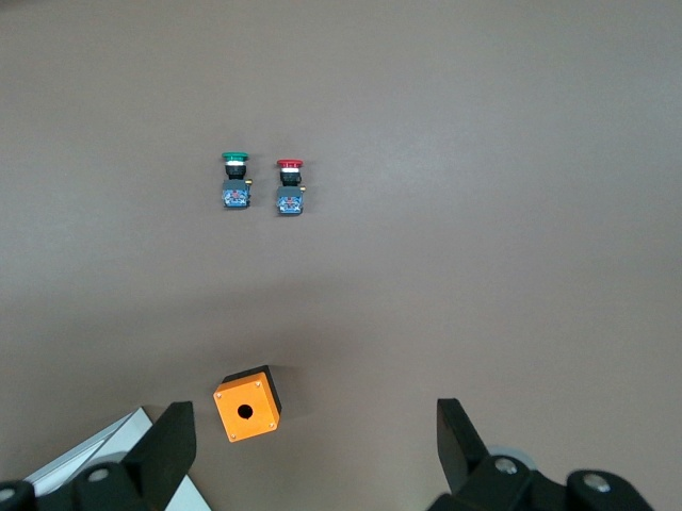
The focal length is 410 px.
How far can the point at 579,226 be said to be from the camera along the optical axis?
0.634 metres

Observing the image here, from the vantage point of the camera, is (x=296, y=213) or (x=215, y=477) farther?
(x=215, y=477)

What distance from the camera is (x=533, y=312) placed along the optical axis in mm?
648

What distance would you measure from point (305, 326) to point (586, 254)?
1.487 feet

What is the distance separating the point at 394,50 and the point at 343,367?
0.487 meters

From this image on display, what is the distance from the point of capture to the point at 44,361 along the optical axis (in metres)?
0.643

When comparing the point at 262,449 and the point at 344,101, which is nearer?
the point at 344,101

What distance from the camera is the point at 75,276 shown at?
24.78 inches

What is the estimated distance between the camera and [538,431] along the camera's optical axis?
26.39 inches

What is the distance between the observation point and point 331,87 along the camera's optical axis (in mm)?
606

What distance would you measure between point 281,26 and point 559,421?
0.753 metres

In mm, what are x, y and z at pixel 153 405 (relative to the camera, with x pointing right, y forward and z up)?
(-303, 654, -237)

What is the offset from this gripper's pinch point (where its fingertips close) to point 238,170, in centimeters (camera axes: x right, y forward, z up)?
(-14.1, 43.0, 18.4)

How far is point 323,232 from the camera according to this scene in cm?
63.0

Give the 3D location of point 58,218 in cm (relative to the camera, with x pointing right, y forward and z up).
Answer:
(-43.3, 61.9, 5.8)

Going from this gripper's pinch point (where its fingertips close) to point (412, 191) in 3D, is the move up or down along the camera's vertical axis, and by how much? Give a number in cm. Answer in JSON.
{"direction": "up", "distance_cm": 16.0}

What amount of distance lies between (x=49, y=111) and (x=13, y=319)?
32.5 centimetres

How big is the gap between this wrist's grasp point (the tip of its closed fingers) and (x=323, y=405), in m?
0.527

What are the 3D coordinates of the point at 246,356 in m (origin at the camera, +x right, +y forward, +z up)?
(-0.153, 0.649, -0.156)

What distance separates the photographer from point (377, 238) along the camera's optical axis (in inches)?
24.88

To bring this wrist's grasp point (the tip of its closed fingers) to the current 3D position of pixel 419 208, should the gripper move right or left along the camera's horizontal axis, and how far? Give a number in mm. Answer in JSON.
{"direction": "right", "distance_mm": 126}

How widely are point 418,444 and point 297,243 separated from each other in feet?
1.251

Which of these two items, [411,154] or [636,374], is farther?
[636,374]

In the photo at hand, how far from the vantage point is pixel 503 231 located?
0.633m

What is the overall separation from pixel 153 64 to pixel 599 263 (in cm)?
73.9
